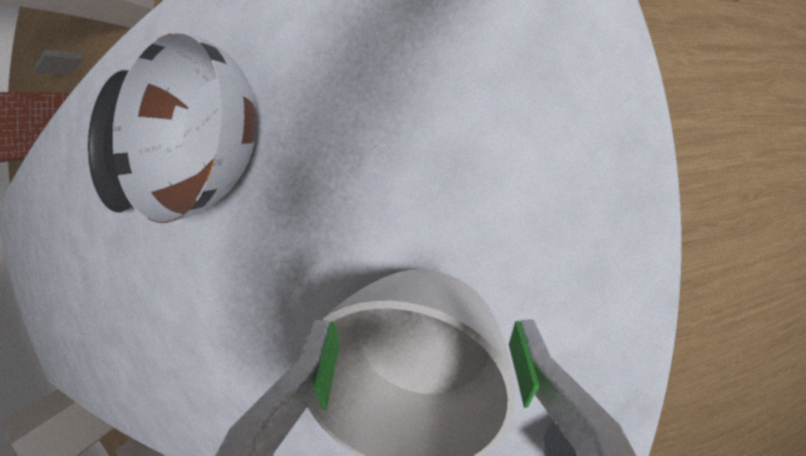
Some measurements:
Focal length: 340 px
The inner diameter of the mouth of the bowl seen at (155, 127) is 15.4 centimeters.
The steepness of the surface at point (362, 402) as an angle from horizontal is 83 degrees.
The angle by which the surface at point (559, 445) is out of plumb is 0 degrees.
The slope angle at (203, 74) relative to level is 50 degrees.
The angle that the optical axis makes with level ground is 72 degrees.
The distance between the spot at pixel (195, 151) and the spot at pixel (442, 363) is 31.4 centimeters.
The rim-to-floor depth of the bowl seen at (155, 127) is 7.4 centimeters.
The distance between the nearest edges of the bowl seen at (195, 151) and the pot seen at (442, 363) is 12.3 centimeters.
